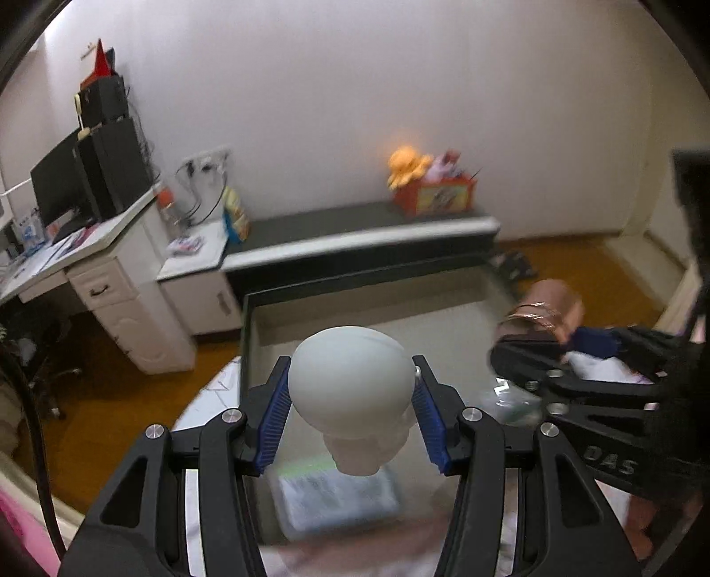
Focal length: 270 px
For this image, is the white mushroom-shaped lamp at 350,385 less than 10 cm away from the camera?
yes
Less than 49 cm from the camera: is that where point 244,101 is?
no
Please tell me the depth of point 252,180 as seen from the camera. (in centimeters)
107.1 cm
